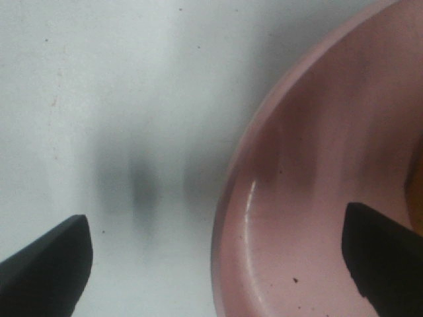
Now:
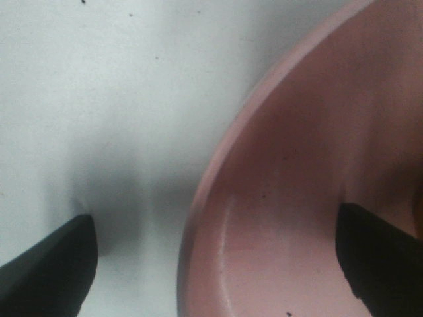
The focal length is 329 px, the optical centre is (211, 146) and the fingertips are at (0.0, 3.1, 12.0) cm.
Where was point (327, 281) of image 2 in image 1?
[328, 251]
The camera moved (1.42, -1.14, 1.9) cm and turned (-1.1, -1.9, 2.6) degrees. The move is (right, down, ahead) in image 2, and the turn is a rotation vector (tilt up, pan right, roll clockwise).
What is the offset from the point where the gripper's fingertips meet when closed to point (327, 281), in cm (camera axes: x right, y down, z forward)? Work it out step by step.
In image 1: (328, 251)
Lens distortion: small
Corrected for the turn = (328, 251) rotated by (1.1, 1.9, -2.6) degrees = (344, 240)
Shift in y = 240 - 281 = -41 px
Pixels from centre = 240 - 146 = 94 px
Depth = (focal length * move down - pixels from centre * move ahead) / shift = (329 * (-1.14) - 94 * 1.9) / (-41) = (-375.06 - 178.6) / (-41) = -553.66 / (-41) = 13.5 cm
Right of the camera: about 4.7 cm
Down from the camera: about 5.4 cm
Offset = (right, down, depth) - fingertips = (4.7, 5.4, 13.5) - (0.0, 3.1, 12.0) = (4.7, 2.3, 1.5) cm
Between the fingers? no
